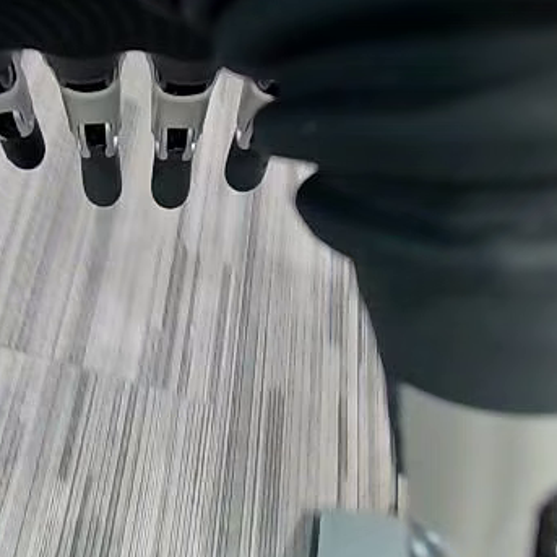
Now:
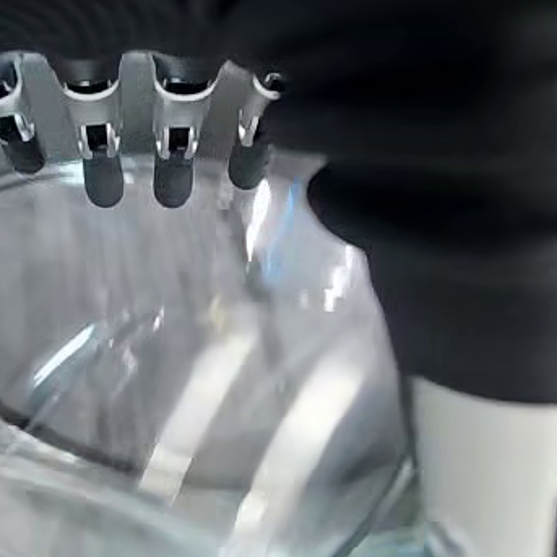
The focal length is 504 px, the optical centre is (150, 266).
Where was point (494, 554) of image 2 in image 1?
on the gripper
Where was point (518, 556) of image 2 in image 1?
on the gripper
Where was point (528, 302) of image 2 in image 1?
on the gripper
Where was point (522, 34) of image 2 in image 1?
on the gripper
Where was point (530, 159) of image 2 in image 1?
on the gripper
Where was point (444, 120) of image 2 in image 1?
on the gripper
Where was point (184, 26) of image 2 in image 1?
on the gripper
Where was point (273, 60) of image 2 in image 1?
on the gripper
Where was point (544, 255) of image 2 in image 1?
on the gripper
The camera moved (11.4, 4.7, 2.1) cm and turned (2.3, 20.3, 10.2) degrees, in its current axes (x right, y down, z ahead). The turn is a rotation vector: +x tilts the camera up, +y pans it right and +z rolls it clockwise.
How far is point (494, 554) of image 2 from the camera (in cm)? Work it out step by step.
Same point in image 1: it moves with the camera, so can't triangulate
Estimated depth ≈ 8.6 cm
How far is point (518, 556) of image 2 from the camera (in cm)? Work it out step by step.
Same point in image 1: it moves with the camera, so can't triangulate
Estimated depth ≈ 8.3 cm
